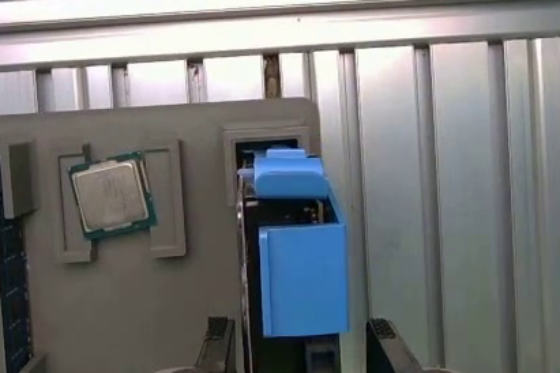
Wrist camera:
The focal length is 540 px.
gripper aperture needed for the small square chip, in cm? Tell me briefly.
Close to 3.5 centimeters.
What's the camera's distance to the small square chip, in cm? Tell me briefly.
Somewhere near 26.3 centimeters.
